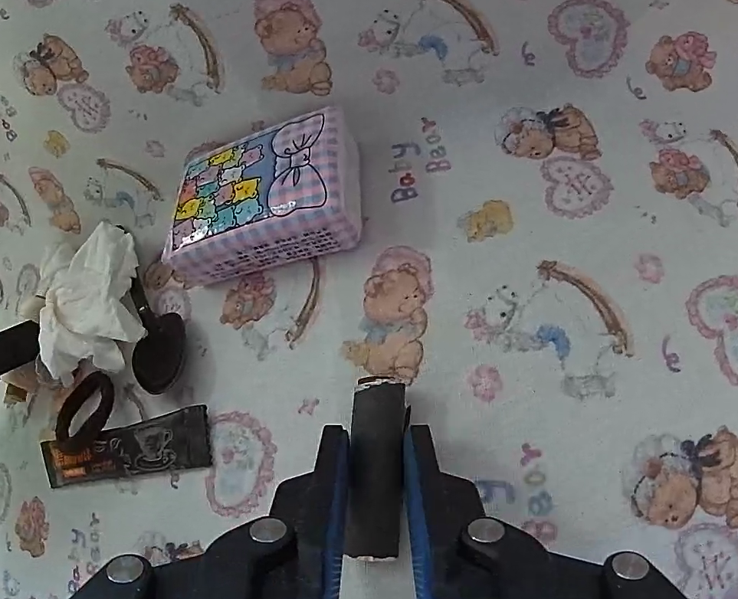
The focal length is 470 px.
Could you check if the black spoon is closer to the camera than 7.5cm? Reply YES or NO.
NO
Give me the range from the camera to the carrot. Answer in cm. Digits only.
No carrot in this image
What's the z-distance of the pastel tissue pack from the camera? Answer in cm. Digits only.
15.5
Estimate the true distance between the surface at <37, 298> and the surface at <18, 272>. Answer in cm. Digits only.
8.1
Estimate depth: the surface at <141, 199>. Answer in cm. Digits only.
21.8
